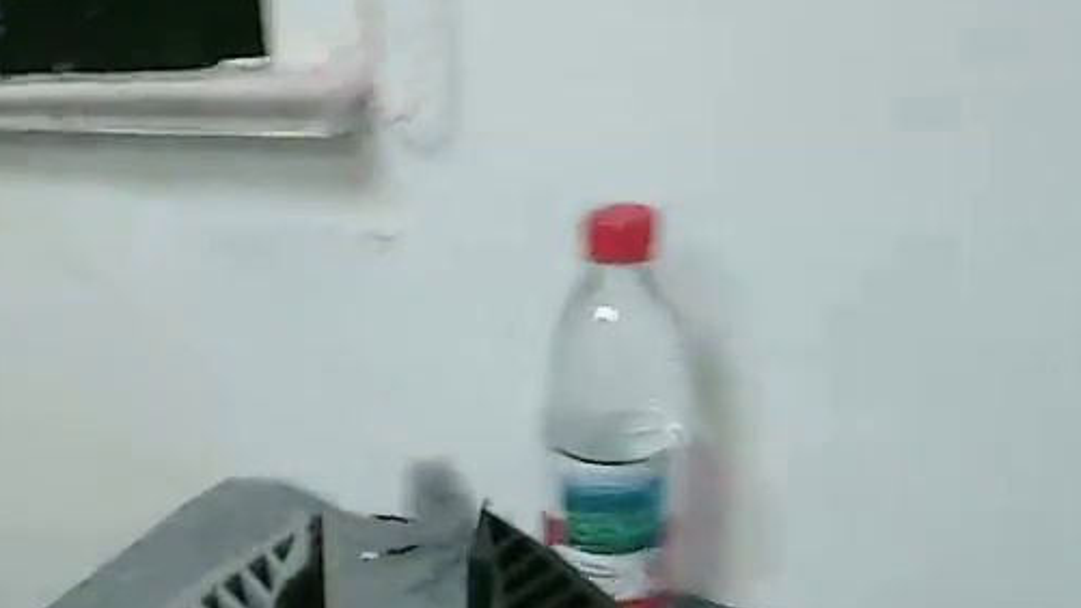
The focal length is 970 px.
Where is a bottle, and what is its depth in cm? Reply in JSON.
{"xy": [616, 417], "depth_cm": 41.3}
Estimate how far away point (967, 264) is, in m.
0.402
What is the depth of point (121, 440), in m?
0.712
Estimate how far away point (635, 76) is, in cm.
44.4
